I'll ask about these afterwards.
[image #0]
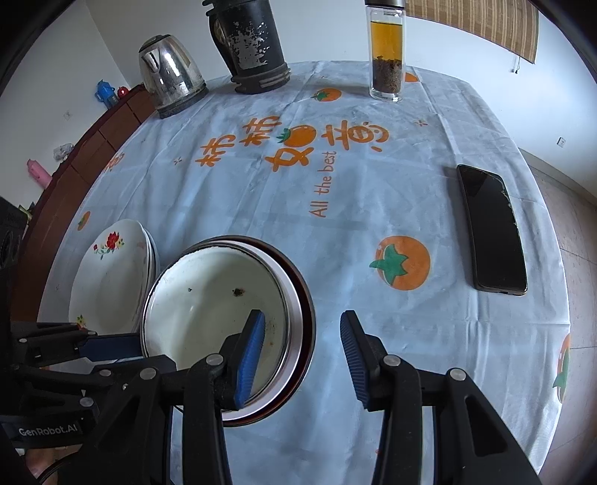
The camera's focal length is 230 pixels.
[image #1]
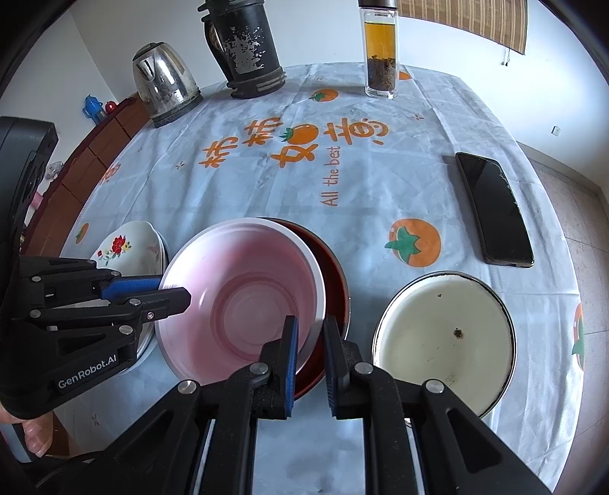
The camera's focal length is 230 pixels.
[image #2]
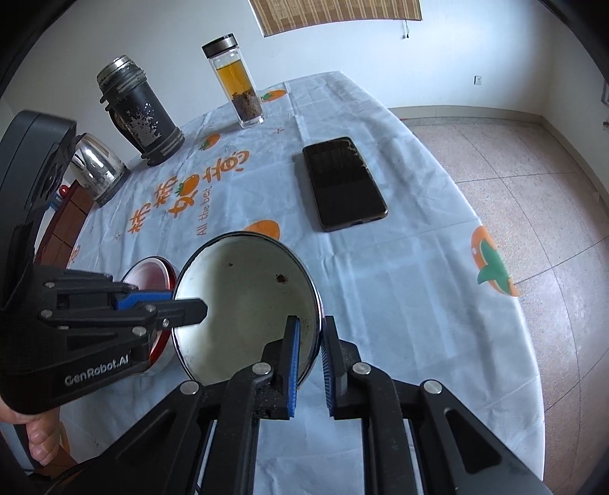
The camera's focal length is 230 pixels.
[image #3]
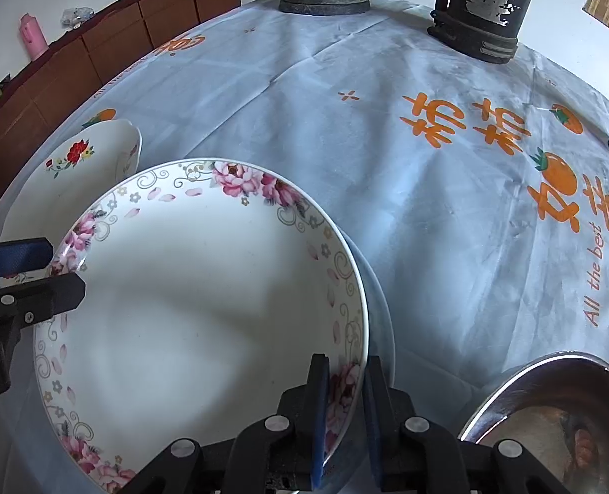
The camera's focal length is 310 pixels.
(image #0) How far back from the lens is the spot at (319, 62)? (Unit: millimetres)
459 mm
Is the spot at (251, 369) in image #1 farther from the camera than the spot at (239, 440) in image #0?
no
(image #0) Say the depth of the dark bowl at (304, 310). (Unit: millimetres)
126 mm
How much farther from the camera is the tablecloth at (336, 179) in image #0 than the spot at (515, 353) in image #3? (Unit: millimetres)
103 mm
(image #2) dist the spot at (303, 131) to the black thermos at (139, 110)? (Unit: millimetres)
408 mm
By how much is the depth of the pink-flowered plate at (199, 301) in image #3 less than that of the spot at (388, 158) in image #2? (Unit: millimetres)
126 mm
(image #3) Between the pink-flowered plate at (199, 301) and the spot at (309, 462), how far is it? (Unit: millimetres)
113 mm
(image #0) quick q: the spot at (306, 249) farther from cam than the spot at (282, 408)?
yes
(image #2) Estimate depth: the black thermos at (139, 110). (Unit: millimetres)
354 mm
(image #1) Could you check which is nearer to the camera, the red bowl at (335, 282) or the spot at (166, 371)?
the red bowl at (335, 282)
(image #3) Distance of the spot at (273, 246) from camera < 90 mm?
no
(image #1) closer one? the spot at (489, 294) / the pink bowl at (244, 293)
the spot at (489, 294)
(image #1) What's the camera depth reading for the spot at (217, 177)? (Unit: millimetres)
289 mm
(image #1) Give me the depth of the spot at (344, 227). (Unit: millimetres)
221 mm
